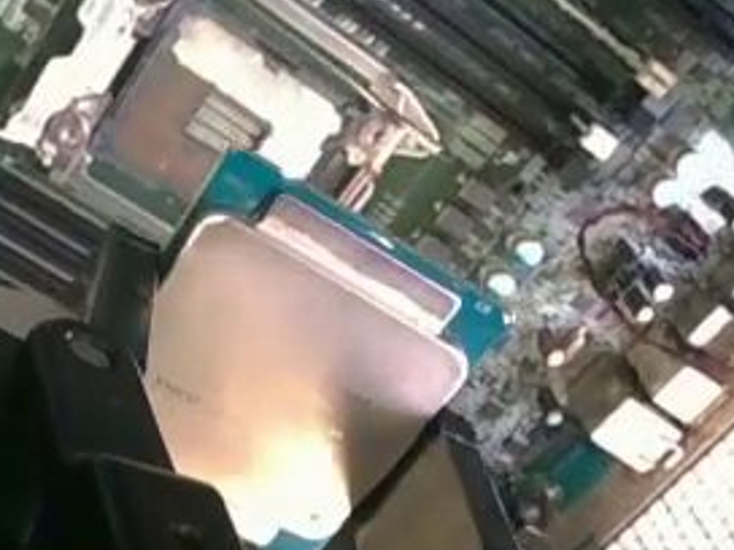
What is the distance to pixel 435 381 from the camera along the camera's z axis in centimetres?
14.3

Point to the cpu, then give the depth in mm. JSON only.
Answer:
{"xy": [298, 378], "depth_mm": 140}

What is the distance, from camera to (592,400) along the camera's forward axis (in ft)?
1.095

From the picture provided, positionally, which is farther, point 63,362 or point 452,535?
point 452,535

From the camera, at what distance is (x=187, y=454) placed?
0.145 m

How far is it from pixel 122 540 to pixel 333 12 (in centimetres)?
22.9

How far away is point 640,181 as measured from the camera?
319 mm

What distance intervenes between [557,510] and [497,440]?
0.031 metres

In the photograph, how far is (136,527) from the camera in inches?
3.15

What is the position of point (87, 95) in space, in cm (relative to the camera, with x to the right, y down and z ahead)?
(-7.5, -4.8, 28.7)

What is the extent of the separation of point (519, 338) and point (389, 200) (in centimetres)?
6.2

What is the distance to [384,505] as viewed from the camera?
150 mm

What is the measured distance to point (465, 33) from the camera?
29.5 cm

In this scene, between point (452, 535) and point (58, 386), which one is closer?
point (58, 386)

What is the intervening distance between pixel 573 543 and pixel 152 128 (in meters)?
0.183

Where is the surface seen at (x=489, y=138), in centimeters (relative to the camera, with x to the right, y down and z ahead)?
(3.3, -3.7, 31.0)

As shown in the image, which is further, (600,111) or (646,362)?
(646,362)

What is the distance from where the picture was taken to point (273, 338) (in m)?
0.136
